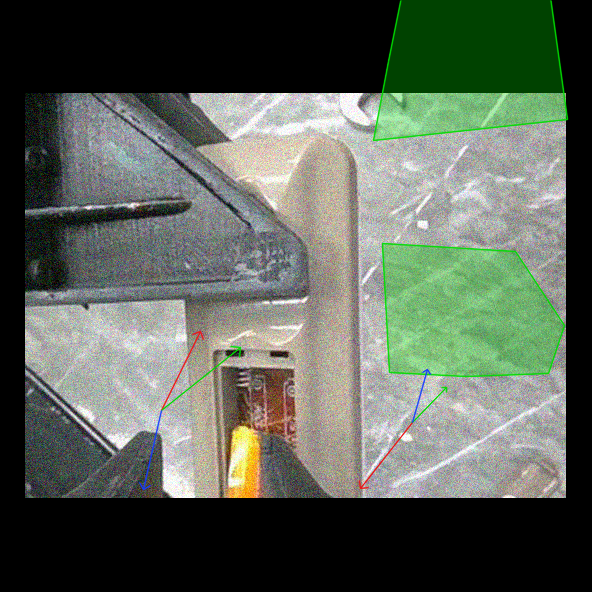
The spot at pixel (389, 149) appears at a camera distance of 19 in.
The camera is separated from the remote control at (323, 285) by 7 in.
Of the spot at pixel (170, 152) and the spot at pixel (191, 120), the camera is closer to the spot at pixel (170, 152).
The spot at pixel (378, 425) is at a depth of 17 in.
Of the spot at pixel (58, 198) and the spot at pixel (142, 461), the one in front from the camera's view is the spot at pixel (142, 461).
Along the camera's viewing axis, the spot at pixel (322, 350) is 7 in out.
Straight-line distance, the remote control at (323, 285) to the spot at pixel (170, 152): 2 in.
